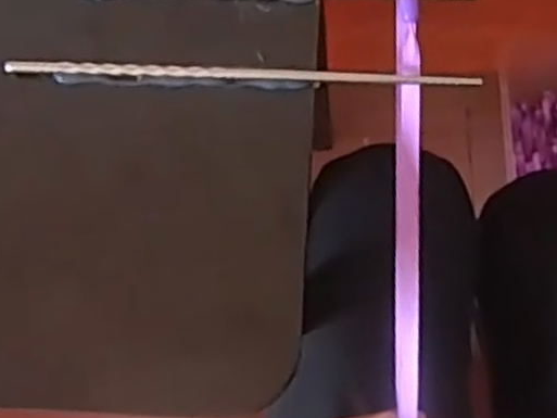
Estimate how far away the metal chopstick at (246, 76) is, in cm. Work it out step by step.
Edges: (4, 70), (481, 85)
Physical size: about 22.6 cm
Apparent size = sqrt((481 - 4)^2 + (85 - 70)^2) = 477 px
Focal length: about 820 px
Distance from the camera = focal length * physical size / apparent size = 820 * 22.6 / 477 = 38.9 cm
